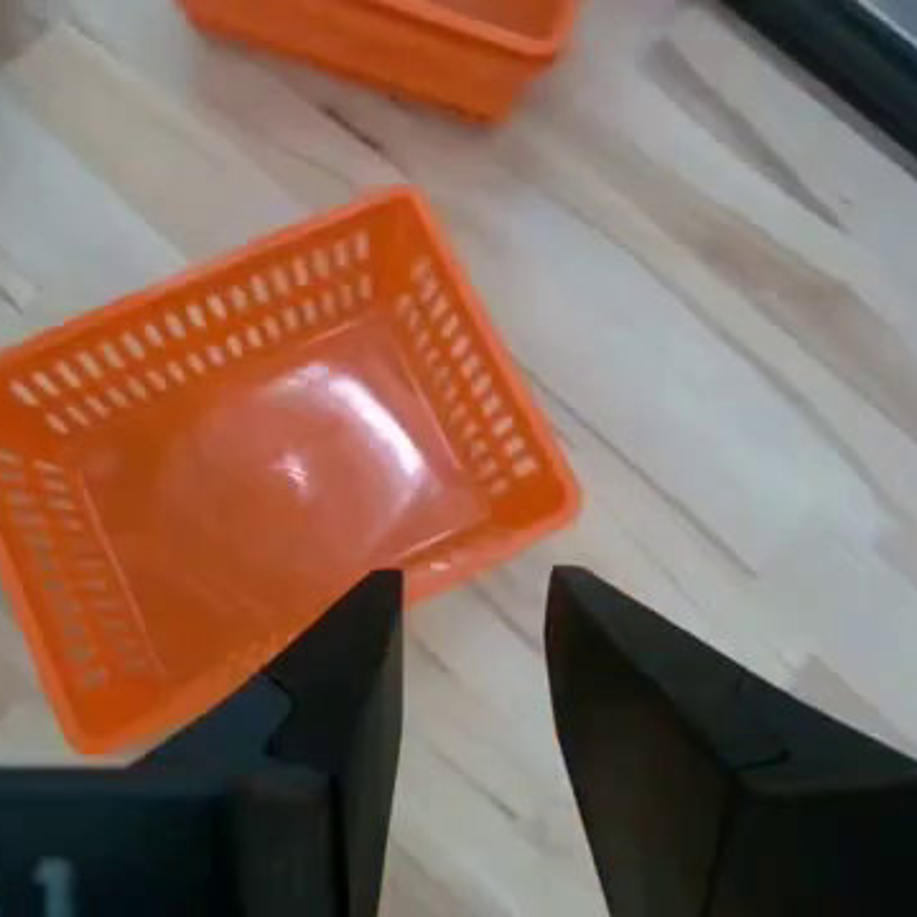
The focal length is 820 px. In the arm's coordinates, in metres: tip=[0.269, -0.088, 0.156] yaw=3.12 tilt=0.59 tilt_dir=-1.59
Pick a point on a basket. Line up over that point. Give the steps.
Basket: at (263, 434)
Where the gripper would land: (432, 639)
Error right in the image ≈ -0.058 m
Error up in the image ≈ 0.069 m
Image right, in the arm's axes = (cos(yaw), sin(yaw)) = (cos(3.12), sin(3.12)) = (-1.000, 0.022)
Image up, in the arm's axes = (-sin(yaw), cos(yaw)) = (-0.022, -1.000)
Move = error right * image right + error up * image up = -0.058 * (-1.000, 0.022) + 0.069 * (-0.022, -1.000) = (0.056, -0.070) m
New position = tip + move = (0.269, -0.088) + (0.056, -0.070) = (0.325, -0.158) m
Distance to move = sqrt(0.056^2 + (-0.070)^2) = 0.090 m
Lined up already (within 0.02 m)? 0.090 >= 0.02, so no
